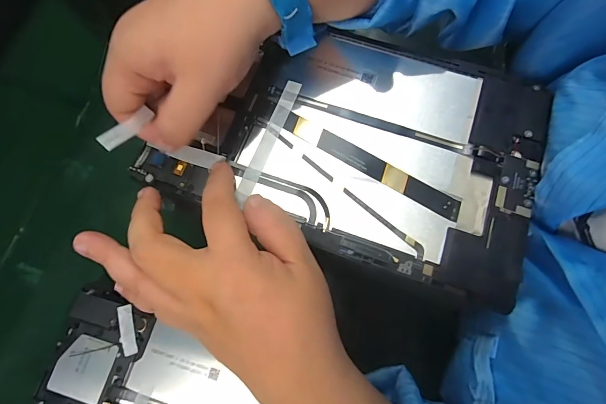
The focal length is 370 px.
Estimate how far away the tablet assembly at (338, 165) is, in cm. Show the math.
Edge pixels: (140, 154), (515, 303)
True span ~ 25.9 cm
Span in the image = sqrt((515 - 140)**2 + (303 - 154)**2) = 404 px
Depth = focal length * true span / span in the image = 370 * 25.9 / 404 = 23.7 cm
